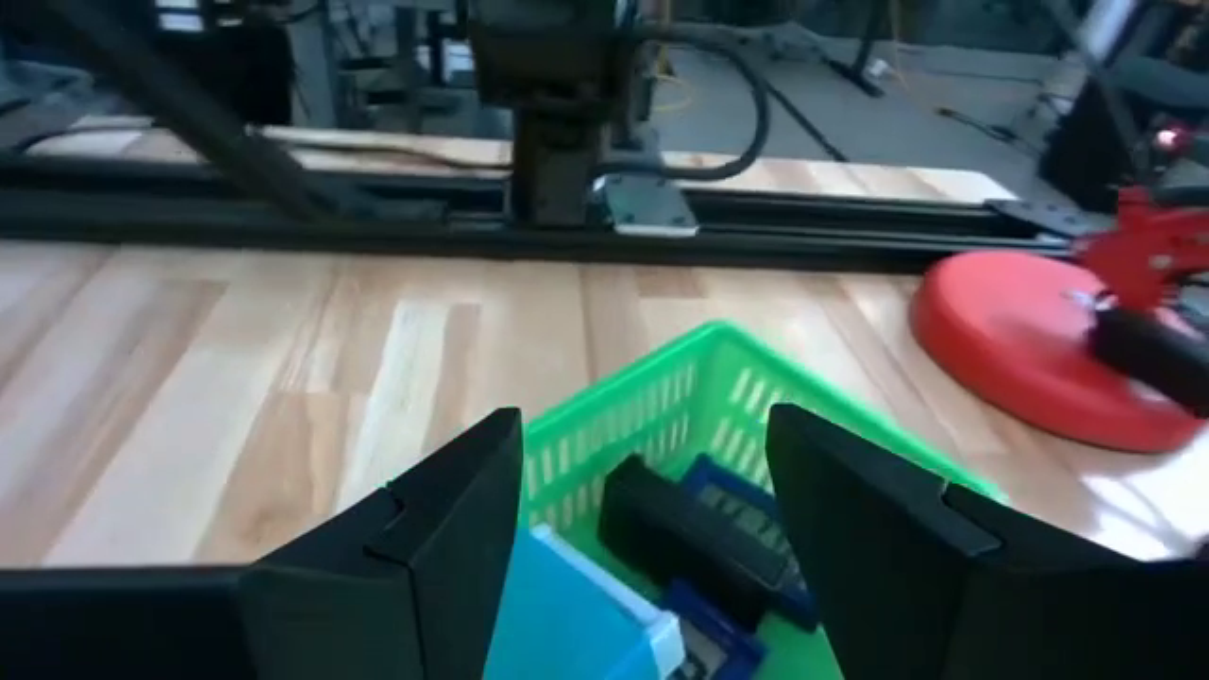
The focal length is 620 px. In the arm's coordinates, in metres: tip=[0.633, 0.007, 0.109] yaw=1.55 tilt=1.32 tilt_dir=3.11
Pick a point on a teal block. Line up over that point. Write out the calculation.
Teal block: pixel (577, 605)
Spot straight below the gripper: (631, 657)
Gap right in the image ≈ -0.014 m
Gap up in the image ≈ 0.014 m
Image right, in the arm's axes = (cos(yaw), sin(yaw)) = (cos(1.55), sin(1.55)) = (0.021, 1.000)
Image up, in the arm's axes = (-sin(yaw), cos(yaw)) = (-1.000, 0.021)
Move = gap right × image right + gap up × image up = -0.014 × (0.021, 1.000) + 0.014 × (-1.000, 0.021) = (-0.014, -0.014) m
Goal = tip + move = (0.633, 0.007) + (-0.014, -0.014) = (0.619, -0.007) m
Length of the move = √((-0.014)² + (-0.014)²) = 0.01980 m
Already lined up (within 0.02 m)? 0.01980 < 0.02, so yes
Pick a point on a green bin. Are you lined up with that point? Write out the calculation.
Green bin: pixel (703, 365)
Spot straight below the gripper: (631, 657)
Gap right in the image ≈ 0.030 m
Gap up in the image ≈ 0.111 m
Image right, in the arm's axes = (cos(yaw), sin(yaw)) = (cos(1.55), sin(1.55)) = (0.021, 1.000)
Image up, in the arm's axes = (-sin(yaw), cos(yaw)) = (-1.000, 0.021)
Move = gap right × image right + gap up × image up = 0.030 × (0.021, 1.000) + 0.111 × (-1.000, 0.021) = (-0.110, 0.032) m
Goal = tip + move = (0.633, 0.007) + (-0.110, 0.032) = (0.523, 0.039) m
Length of the move = √((-0.110)² + 0.032²) = 0.115 m
Lined up (within 0.02 m)? 0.115 ≥ 0.02, so no
